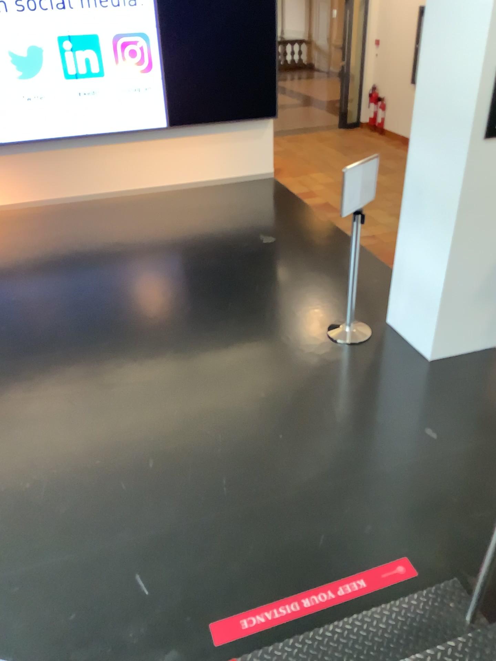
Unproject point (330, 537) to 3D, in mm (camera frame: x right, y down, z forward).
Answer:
(423, 1080, 2744)

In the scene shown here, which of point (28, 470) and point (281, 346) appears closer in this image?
point (28, 470)

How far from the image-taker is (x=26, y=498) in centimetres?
301

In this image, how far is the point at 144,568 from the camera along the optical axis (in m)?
2.62

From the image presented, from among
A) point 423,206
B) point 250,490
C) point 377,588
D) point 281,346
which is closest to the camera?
point 377,588

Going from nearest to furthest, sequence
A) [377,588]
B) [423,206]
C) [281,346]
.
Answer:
[377,588], [423,206], [281,346]

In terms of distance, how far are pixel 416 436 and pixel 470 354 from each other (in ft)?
3.51

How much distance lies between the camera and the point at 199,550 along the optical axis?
2.70 meters

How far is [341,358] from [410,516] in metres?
1.47

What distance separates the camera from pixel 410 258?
4.02m

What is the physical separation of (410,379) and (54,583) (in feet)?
8.44

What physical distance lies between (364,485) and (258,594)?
881mm

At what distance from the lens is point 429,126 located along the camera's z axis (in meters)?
3.49

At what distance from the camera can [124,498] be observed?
2996 mm

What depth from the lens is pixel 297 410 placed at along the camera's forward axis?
3.60 m

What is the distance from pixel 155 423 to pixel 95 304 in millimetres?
1818

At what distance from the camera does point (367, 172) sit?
13.1ft

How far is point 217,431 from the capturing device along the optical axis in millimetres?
3449

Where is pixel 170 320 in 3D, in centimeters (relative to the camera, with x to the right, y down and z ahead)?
(-66, -3, 466)

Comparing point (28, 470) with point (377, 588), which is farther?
point (28, 470)

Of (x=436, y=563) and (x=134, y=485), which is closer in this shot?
(x=436, y=563)

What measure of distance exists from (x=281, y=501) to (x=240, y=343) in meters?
1.60

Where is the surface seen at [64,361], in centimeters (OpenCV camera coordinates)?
(-140, 29, 417)
